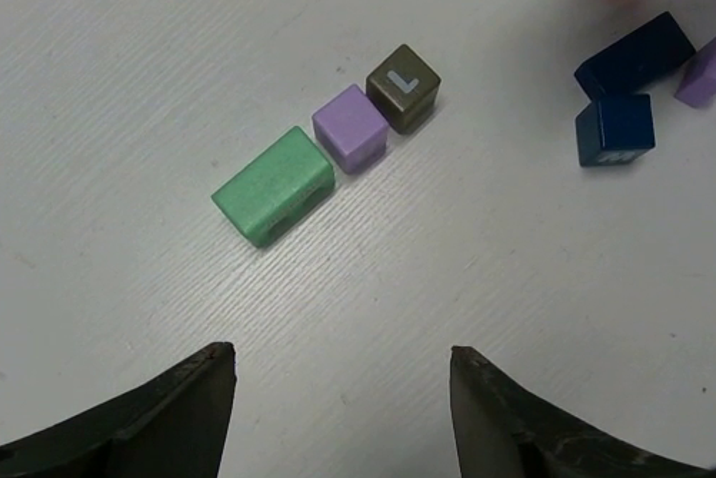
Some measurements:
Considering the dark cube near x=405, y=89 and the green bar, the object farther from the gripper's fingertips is the dark cube.
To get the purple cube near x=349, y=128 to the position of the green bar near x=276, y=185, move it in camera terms 37 mm to the left, 30 mm down and 1 mm back.
